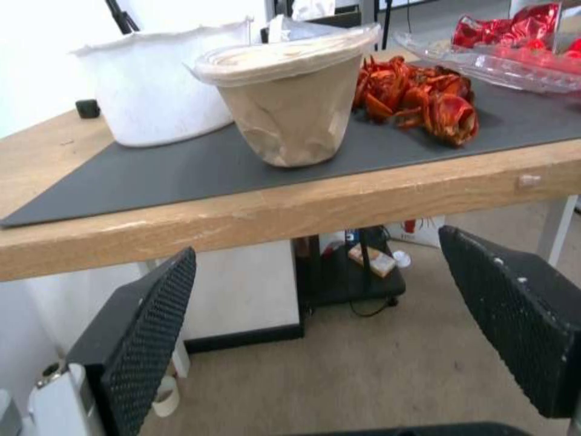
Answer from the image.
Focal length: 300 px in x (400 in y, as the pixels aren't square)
Any idea how far the point at column 44, row 26 is from the point at column 454, row 331? Give it in centimetres.
140.8

The beige dish at column 290, row 103 to the point at column 524, row 100, how far? Give it in centimetres.
23.8

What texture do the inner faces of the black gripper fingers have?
They are covered in a fine grid of small raised bumps.

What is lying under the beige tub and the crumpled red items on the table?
A dark grey mat

If I drew a straight line from the point at column 456, row 148 to the point at column 235, row 332, how long would it be? Give it in centimetres.
103.6

How far off is the beige dish at column 290, row 103 from whoever took this picture? Give it in centimetres.
18.6

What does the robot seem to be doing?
It seems to be approaching the items on the table with its gripper open, perhaps to pick one up.

